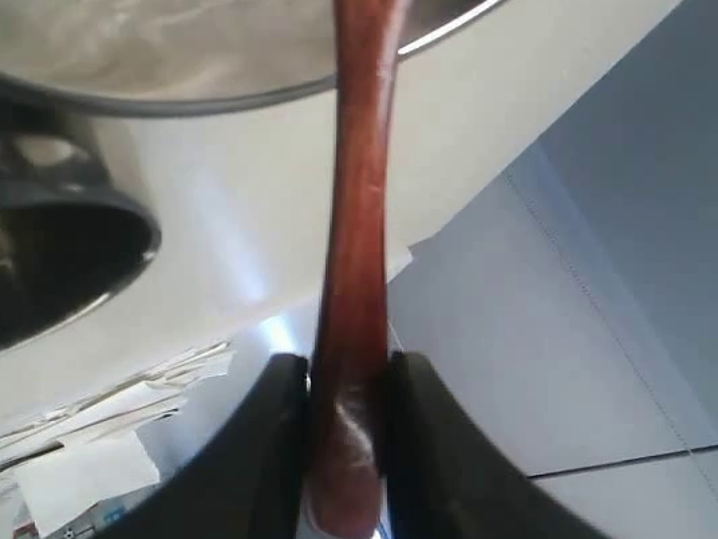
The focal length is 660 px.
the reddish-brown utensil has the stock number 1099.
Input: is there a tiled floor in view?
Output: yes, there are large grey tiles on the floor.
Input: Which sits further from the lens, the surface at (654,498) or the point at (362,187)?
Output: surface at (654,498)
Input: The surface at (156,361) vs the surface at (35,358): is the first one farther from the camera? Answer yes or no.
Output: yes
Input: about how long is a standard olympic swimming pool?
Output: an olympic swimming pool is 50 metres long.
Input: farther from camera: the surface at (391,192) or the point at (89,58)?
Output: surface at (391,192)
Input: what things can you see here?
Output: a reddish-brown utensil or handle, dark gripper tips, two round dark-rimmed containers, a pale surface, some papers, floor tiles
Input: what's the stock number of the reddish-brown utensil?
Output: its stock number is 1099.
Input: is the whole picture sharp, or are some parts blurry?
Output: some parts are blurry, especially the dark gripper tips near the bottom.
